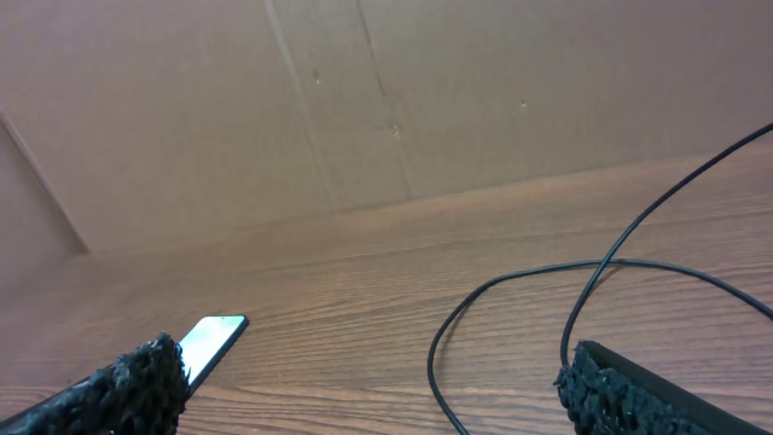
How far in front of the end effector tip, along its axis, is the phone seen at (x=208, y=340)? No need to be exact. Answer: 27 cm
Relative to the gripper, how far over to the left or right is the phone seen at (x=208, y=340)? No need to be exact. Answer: 20 cm to the left
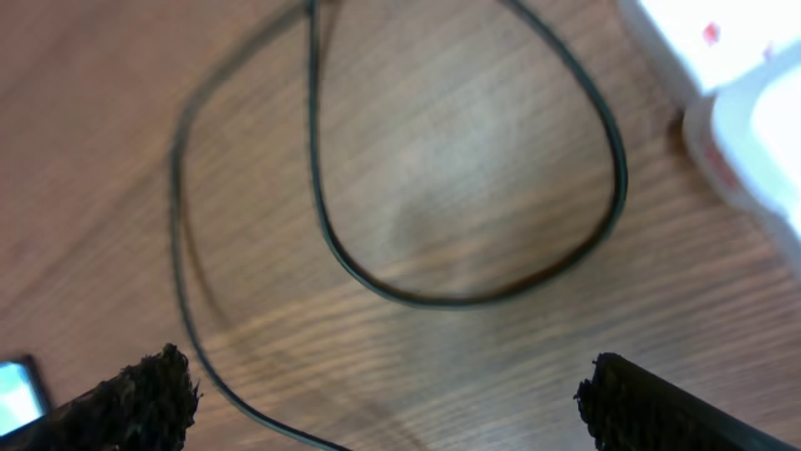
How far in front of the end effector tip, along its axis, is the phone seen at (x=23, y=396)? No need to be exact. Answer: 14 cm
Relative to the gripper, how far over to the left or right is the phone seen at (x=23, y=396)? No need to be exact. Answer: 27 cm to the left
